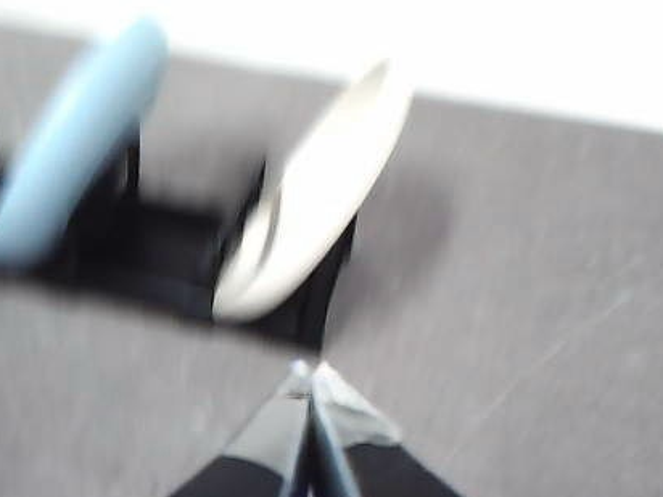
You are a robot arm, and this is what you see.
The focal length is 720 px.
From this vantage point, how far off is the point at (609, 425)? Answer: I'd say 47.1 centimeters.
Checking: how far is the point at (295, 460) from my camera right now? Answer: About 10.2 centimeters.
what is distance of the point at (538, 264) to the camera Answer: Estimated at 58.8 centimeters.
Please give distance of the point at (32, 314) from the point at (655, 269). Answer: Close to 47.9 centimeters.
Looking at this photo, what's the depth of the point at (319, 111)? Answer: Somewhere near 74.1 centimeters.
How do the point at (655, 269) and the point at (32, 314) compare, which is closer to the camera? Answer: That would be the point at (32, 314).
What's the distance to the point at (433, 172) from the camera position? Answer: Maybe 67.5 centimeters.
